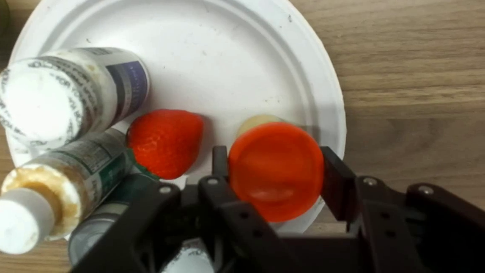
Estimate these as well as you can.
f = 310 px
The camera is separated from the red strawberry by 174 millimetres.
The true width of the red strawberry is 43 millimetres.
